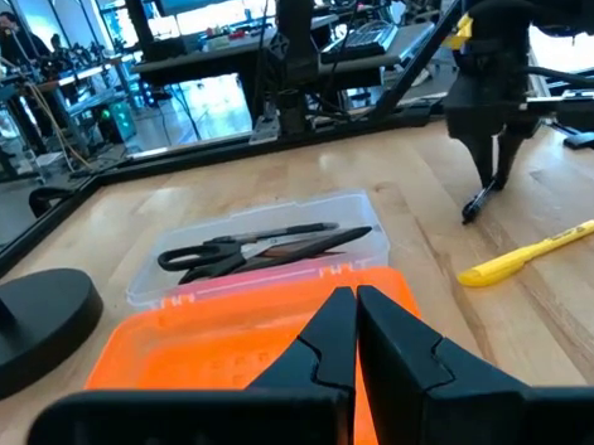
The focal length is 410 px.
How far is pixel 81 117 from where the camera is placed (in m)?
4.18

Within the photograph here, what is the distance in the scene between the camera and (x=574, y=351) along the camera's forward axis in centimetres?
24.7

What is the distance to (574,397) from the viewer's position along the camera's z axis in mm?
34

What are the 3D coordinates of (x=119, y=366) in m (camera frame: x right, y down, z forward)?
(-0.127, 0.103, 0.295)

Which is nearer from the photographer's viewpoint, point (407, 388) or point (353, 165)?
point (407, 388)

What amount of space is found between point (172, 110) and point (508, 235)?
472.7 centimetres

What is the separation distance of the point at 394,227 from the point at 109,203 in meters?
0.48

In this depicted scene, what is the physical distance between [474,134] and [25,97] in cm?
433.3

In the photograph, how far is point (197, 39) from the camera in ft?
3.92

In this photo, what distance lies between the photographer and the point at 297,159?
0.67m

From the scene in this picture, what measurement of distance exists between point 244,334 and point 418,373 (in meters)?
0.27

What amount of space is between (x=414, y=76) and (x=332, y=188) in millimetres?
274

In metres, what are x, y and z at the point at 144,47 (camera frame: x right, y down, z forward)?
(-0.438, -0.505, 1.197)

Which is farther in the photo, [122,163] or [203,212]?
[122,163]

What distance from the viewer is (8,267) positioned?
0.53 meters

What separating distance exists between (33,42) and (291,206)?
14.412 ft

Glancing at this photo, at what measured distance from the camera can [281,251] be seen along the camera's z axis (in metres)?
0.40

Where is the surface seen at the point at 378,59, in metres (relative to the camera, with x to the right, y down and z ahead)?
(0.191, -0.378, 0.944)

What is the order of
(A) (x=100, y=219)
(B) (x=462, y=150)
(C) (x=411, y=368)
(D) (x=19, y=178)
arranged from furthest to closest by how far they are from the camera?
(D) (x=19, y=178) > (A) (x=100, y=219) > (B) (x=462, y=150) > (C) (x=411, y=368)

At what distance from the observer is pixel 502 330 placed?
27.4 cm

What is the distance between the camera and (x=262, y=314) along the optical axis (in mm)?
319

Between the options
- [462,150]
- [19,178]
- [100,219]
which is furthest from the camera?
[19,178]

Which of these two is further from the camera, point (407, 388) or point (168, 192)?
point (168, 192)
